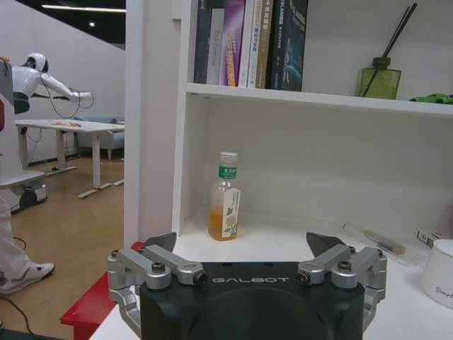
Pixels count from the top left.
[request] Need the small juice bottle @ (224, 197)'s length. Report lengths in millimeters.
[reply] Somewhere around 206mm.
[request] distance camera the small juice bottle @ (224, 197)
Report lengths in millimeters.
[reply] Around 624mm.
